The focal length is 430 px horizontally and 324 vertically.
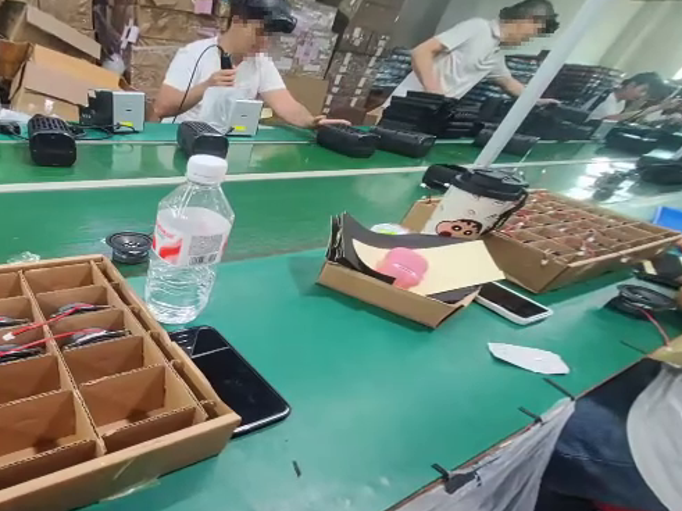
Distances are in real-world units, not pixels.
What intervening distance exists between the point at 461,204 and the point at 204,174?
0.454 metres

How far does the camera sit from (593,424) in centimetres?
81.4

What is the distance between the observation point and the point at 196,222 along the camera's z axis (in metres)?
0.357

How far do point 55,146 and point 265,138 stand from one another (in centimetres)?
89.8

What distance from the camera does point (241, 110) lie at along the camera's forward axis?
4.973 feet

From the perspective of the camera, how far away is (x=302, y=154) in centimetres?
168.0

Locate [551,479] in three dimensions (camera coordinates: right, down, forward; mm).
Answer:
(318, 479, 797)

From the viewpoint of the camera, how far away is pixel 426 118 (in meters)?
2.116

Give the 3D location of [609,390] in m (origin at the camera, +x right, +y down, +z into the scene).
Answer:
(0.425, 0.310, 0.898)

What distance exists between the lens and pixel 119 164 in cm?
128.5

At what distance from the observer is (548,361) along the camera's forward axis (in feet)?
1.959

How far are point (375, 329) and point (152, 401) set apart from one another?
30.7 cm

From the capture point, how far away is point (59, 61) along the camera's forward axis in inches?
93.86

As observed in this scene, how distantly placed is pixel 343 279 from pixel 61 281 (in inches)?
13.54

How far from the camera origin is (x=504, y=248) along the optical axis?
77.9cm

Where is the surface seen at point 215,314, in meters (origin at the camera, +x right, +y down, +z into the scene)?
(-0.141, 0.088, 0.476)

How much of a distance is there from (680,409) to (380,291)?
55.6 centimetres
